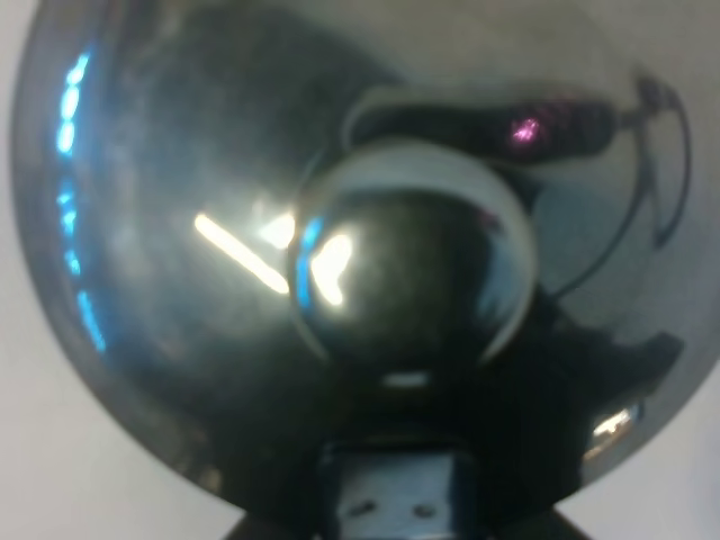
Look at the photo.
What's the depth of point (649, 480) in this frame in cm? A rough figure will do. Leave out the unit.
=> 23
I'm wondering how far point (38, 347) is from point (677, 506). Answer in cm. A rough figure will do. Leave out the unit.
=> 21
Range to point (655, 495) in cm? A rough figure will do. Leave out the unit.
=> 23
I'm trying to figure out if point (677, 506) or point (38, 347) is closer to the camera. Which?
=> point (38, 347)
